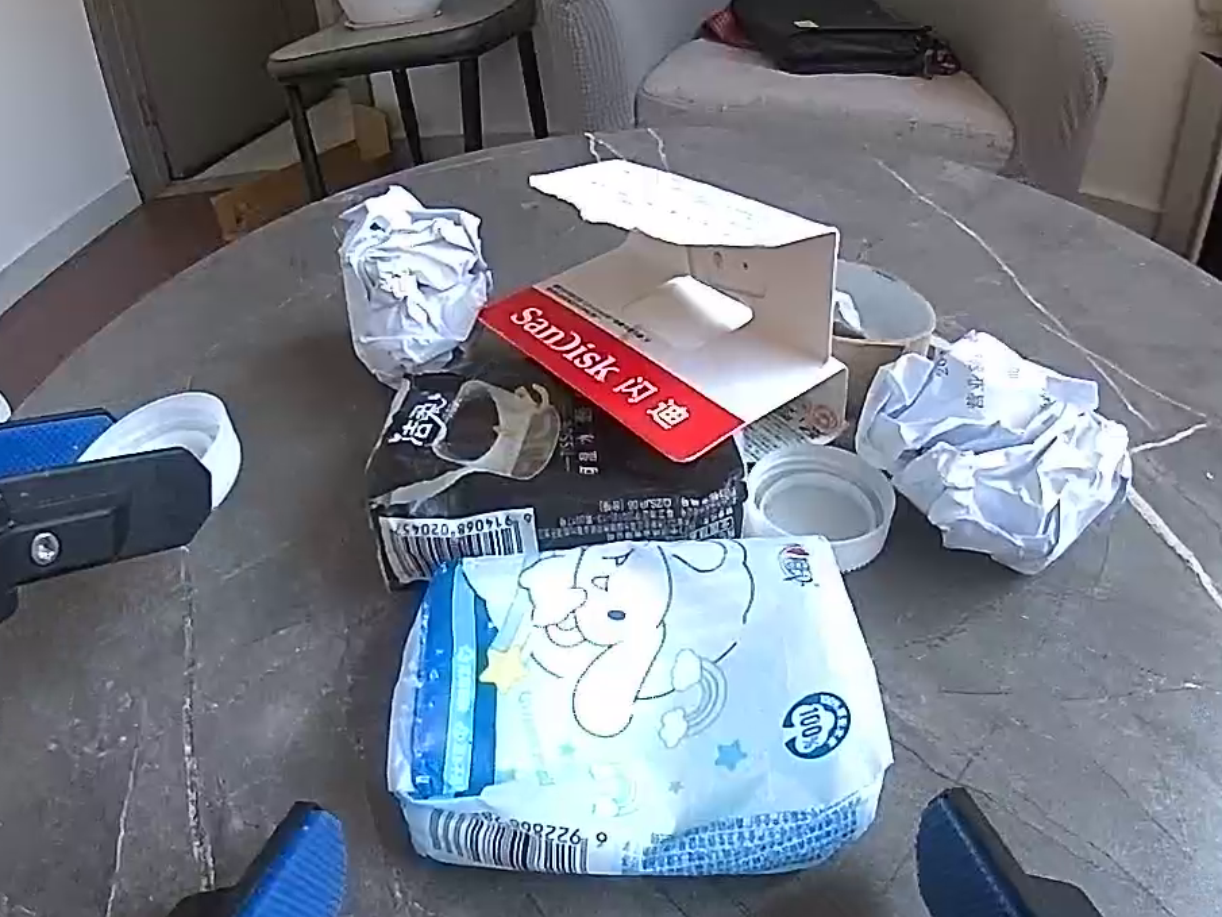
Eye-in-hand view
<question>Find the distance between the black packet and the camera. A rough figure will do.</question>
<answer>16 centimeters.</answer>
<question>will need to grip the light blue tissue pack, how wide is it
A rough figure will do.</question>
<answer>8 centimeters.</answer>
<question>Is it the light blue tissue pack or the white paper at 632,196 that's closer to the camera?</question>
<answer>The light blue tissue pack.</answer>
